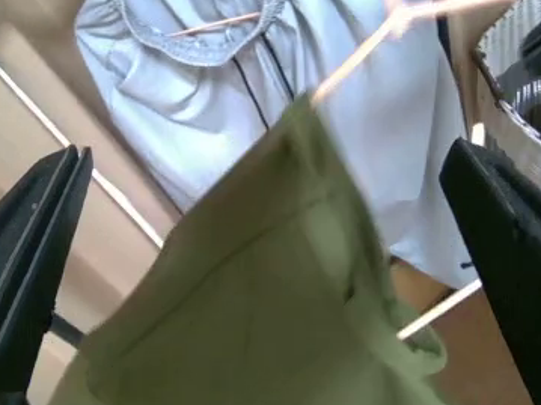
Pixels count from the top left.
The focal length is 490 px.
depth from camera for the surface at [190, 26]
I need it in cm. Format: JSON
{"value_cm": 61.6}
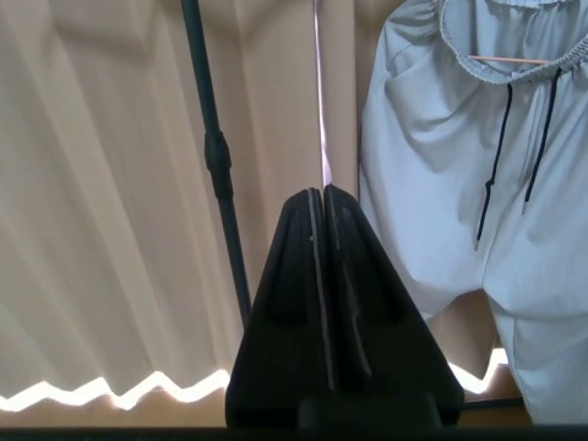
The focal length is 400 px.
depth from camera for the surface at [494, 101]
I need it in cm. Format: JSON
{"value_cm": 55.4}
